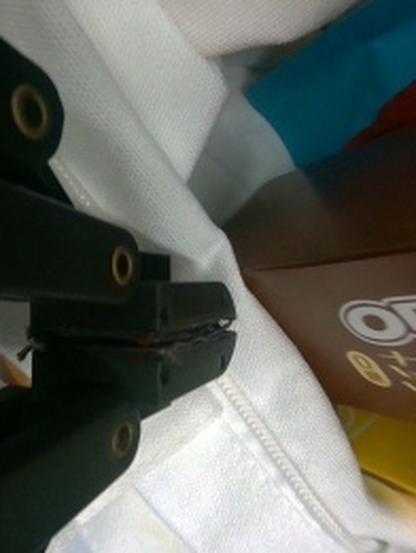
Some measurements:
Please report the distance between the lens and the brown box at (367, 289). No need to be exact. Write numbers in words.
Four inches.
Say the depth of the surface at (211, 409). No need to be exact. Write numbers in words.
Four inches.
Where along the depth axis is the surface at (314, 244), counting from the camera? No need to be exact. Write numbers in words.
Four inches.
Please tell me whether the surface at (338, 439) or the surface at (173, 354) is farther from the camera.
The surface at (338, 439).
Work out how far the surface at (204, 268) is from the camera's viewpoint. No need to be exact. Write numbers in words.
Four inches.
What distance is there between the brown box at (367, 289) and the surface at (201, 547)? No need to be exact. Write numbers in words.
Three inches.
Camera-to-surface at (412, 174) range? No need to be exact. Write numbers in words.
Four inches.
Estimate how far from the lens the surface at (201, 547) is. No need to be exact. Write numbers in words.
Four inches.
